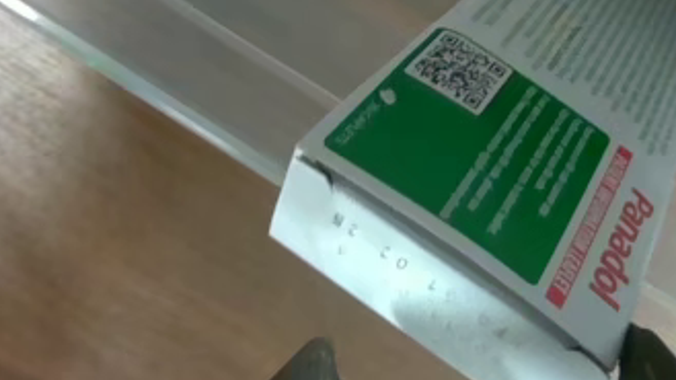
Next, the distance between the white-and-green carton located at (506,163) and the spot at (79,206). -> Around 22 centimetres.
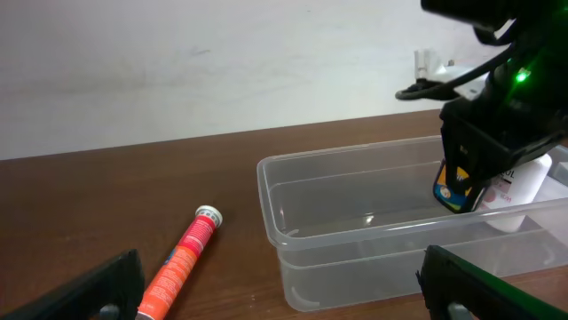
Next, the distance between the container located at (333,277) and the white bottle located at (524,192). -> Around 23 centimetres.
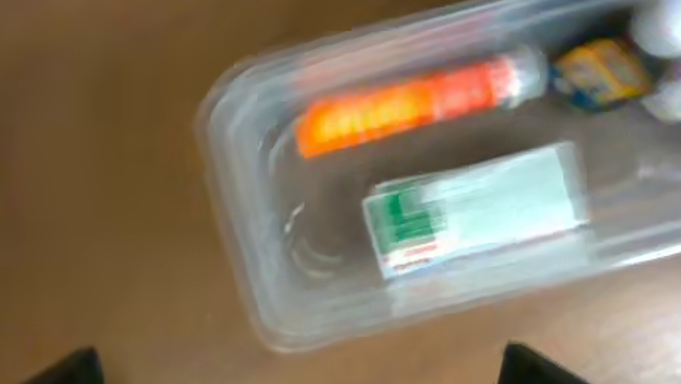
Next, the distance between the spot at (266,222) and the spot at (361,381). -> Around 13 centimetres.
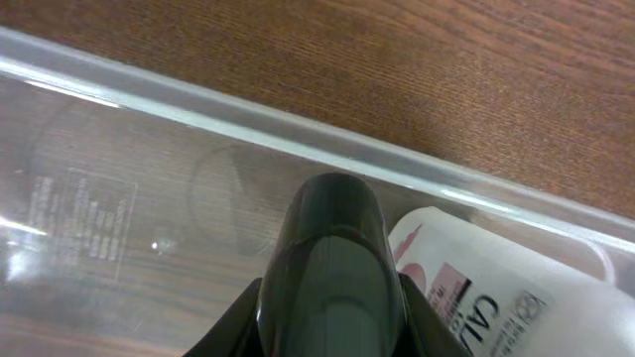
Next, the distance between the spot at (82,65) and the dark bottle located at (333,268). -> Around 15 centimetres.
